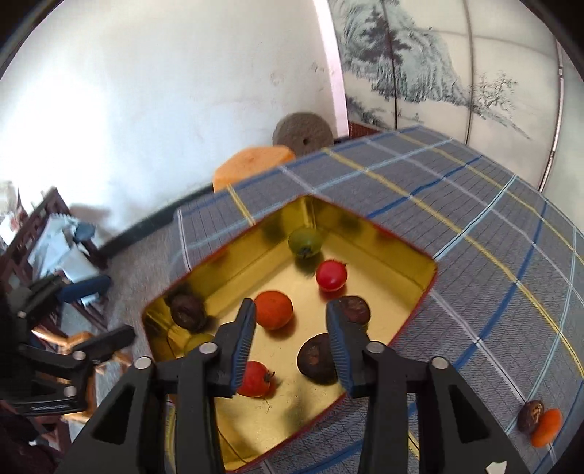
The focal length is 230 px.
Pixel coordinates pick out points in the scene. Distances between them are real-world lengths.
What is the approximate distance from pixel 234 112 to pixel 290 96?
411mm

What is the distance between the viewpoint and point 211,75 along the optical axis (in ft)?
3.359

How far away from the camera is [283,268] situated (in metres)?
0.252

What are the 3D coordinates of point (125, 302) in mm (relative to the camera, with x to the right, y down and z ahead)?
(-1005, 335, 1077)

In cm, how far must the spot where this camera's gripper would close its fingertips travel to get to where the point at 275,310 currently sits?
6.1

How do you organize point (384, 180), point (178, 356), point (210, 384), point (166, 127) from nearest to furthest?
point (210, 384)
point (178, 356)
point (384, 180)
point (166, 127)

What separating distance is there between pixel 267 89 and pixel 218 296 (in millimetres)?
1491

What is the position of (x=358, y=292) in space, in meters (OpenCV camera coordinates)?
(0.068, 0.044, 0.213)

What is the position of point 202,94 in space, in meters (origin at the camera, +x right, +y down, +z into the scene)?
(-0.543, -0.957, 1.081)

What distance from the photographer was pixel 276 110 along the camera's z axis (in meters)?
1.355

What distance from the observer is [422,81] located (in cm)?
76.3

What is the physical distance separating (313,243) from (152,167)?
4.829 feet

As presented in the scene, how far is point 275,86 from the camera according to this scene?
4.053 ft

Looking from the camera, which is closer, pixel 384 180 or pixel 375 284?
pixel 375 284

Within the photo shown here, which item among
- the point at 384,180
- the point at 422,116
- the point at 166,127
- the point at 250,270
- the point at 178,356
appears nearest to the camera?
the point at 178,356

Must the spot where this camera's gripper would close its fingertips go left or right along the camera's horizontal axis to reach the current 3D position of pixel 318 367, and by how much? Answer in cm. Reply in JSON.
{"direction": "right", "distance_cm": 2.0}

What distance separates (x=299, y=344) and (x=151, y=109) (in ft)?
4.942

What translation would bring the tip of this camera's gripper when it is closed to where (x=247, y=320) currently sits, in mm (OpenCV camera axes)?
(-20, -5, -35)

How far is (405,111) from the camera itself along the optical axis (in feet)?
3.269

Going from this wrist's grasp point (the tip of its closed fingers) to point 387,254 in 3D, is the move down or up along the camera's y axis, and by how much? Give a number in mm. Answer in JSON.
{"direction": "up", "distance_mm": 30}

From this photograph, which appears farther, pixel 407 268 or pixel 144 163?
pixel 144 163

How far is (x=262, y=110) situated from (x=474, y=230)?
4.872ft

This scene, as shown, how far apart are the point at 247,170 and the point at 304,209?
62.3 centimetres

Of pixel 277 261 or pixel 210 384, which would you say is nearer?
pixel 210 384

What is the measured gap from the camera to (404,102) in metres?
0.961

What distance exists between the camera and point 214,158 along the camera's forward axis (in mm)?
1399

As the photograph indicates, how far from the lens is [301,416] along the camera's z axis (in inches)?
5.66
